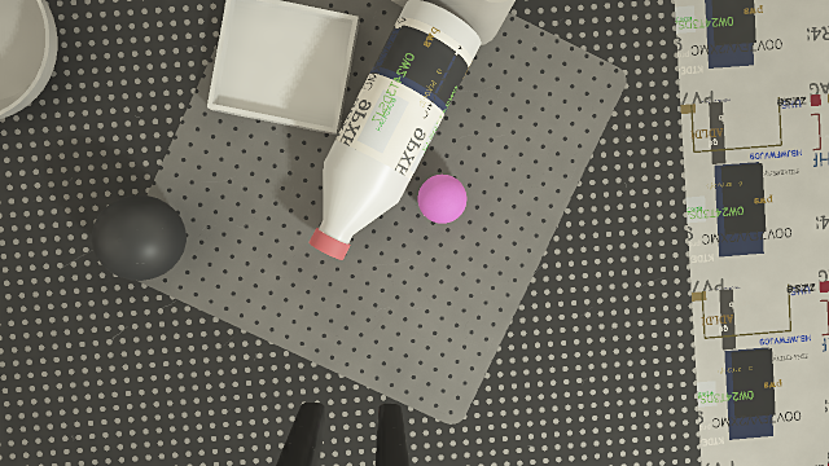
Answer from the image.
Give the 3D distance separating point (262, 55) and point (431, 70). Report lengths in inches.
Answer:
6.0
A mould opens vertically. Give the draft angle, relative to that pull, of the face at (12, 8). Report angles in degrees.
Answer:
90
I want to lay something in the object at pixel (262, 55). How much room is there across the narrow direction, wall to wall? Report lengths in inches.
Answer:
3.5
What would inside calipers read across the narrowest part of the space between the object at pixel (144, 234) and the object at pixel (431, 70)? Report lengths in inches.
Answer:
3.9
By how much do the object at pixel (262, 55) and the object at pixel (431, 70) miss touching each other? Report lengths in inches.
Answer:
0.4
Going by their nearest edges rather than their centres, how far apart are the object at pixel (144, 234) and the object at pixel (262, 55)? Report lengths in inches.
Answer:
3.3
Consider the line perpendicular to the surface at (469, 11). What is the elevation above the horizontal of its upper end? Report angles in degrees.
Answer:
0
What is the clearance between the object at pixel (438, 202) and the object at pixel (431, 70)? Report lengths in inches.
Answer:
0.5
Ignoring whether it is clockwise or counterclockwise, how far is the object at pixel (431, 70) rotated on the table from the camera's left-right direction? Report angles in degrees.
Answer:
62
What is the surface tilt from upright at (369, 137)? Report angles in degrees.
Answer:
77
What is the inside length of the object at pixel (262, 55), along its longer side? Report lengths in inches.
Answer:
3.9
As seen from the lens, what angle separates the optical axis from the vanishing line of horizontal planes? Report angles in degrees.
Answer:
87
